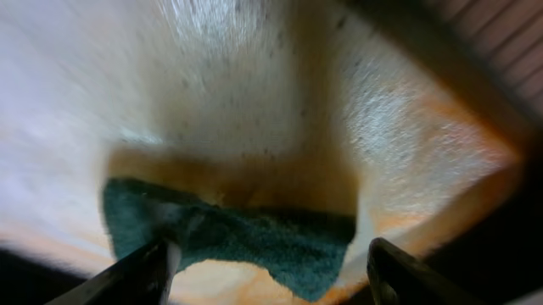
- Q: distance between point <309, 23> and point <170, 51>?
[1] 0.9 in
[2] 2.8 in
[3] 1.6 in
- 3
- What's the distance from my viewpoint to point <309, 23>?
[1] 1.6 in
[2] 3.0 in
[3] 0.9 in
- 2
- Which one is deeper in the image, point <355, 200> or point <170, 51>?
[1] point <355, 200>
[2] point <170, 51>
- 1
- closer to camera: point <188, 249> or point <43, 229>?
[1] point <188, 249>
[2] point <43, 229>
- 1
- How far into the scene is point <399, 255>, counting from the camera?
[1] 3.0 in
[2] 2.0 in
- 1
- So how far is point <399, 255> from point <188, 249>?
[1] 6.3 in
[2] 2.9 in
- 2
